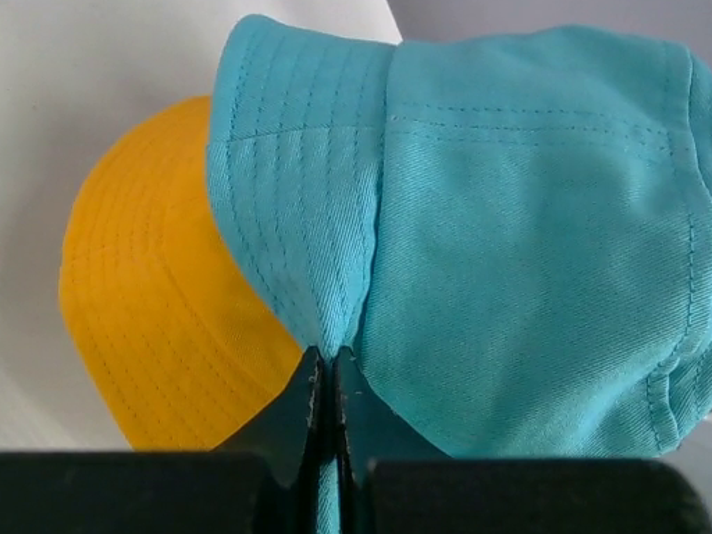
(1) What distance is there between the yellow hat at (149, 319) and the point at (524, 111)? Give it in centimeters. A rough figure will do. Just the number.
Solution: 13
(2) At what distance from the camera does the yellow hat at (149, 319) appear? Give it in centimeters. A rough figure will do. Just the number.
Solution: 17
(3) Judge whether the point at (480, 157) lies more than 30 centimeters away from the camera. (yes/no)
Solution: no
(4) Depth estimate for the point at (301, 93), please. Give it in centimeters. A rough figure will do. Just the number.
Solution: 16
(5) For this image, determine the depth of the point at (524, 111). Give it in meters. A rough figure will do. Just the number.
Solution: 0.15
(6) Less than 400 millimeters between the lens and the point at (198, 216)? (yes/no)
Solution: yes
